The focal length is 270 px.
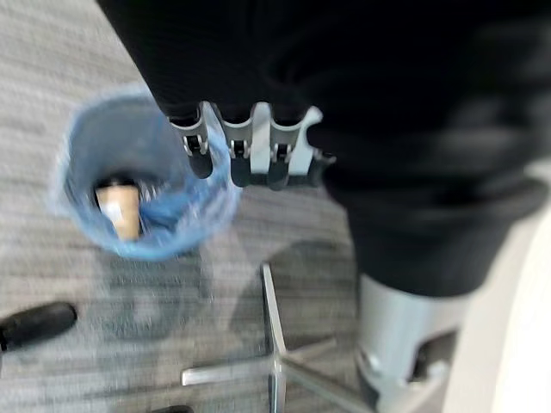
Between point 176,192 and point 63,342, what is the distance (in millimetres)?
343

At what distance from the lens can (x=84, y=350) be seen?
1.659ft

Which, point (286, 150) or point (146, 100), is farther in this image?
point (146, 100)

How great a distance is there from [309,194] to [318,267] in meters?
0.213

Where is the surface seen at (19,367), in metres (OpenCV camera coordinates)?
(-0.450, 0.251, 0.458)

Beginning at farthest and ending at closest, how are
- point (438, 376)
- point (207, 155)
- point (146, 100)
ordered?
point (146, 100), point (207, 155), point (438, 376)

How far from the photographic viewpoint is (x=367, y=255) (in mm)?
64

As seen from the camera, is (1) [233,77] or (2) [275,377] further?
(2) [275,377]

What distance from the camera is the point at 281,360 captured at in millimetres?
636

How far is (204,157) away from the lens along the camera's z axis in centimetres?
16.6

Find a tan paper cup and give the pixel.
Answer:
(119, 206)

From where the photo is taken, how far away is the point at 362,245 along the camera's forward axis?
2.53 inches

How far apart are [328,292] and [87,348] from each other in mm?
576

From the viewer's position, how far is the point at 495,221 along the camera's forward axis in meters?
0.049

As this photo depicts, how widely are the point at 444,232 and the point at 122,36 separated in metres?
0.086

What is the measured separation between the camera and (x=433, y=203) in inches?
2.01

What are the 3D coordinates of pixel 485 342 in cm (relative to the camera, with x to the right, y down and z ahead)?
(10.5, 6.1, 13.8)

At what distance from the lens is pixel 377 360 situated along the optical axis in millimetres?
71
